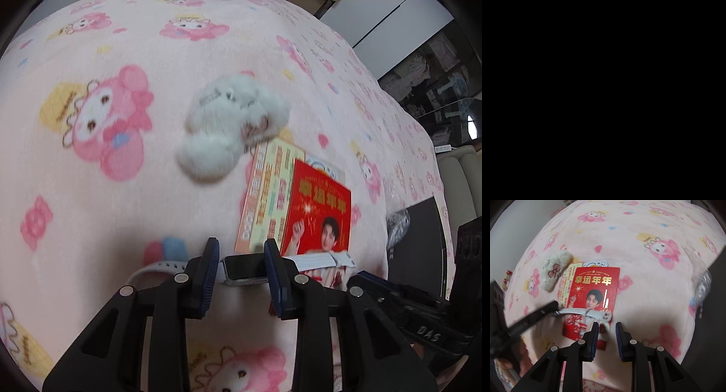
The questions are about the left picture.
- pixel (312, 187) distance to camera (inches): 6.6
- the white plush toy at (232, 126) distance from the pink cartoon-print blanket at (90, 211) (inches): 4.1
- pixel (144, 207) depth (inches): 4.0
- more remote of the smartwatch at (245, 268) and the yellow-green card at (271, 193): yellow-green card
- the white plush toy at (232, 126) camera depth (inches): 4.4
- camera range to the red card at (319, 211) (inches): 6.4
